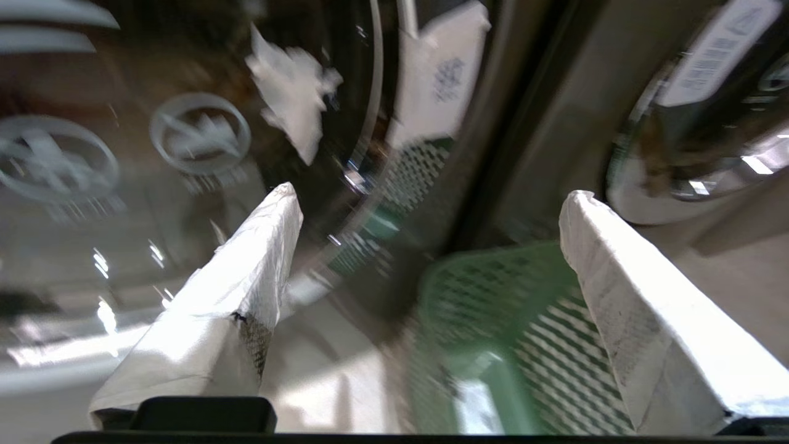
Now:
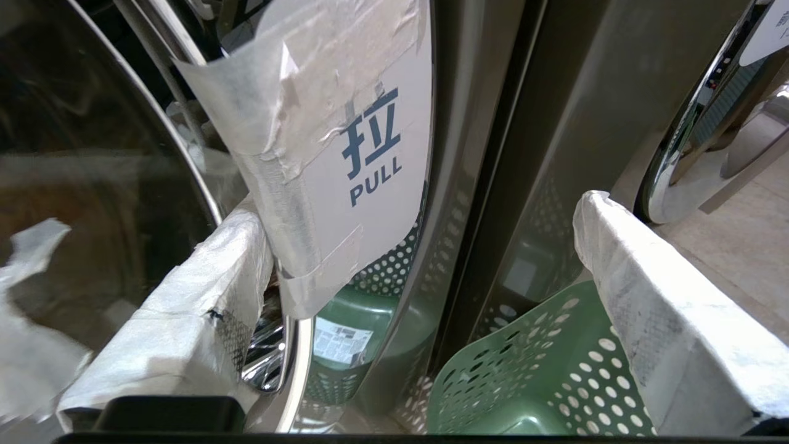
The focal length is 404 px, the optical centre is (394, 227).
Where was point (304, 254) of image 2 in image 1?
[406, 117]
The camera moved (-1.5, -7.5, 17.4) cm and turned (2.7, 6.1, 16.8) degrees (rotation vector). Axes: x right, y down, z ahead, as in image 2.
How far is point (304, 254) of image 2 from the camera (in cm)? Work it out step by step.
In image 1: (406, 117)
Lens distortion: small
With the camera's turn undone = (406, 117) rotated by (-2.7, -6.1, -16.8) degrees = (334, 144)
Disparity in y = 144 - 254 = -110 px
Pixels from centre = 144 - 227 = -83 px
Depth = (focal length * move down - pixels from centre * move ahead) / disparity = (404 * (-7.5) - (-83) * 17.4) / (-110) = (-3030 - (-1444.2)) / (-110) = -1585.8 / (-110) = 14.4 cm
